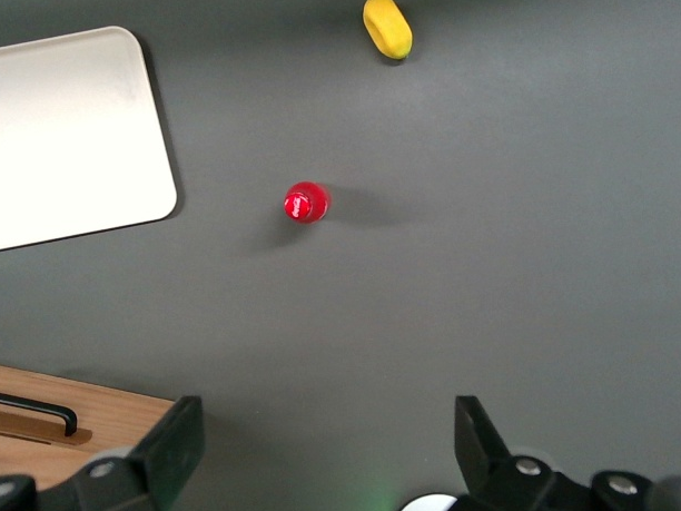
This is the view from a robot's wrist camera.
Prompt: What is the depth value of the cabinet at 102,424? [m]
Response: 0.599m

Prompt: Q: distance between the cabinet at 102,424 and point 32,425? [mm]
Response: 80mm

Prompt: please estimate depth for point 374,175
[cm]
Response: 63.8cm

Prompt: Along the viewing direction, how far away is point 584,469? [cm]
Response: 69.7cm

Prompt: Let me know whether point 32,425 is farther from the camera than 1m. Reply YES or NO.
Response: NO

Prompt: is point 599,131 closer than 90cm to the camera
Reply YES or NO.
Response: YES

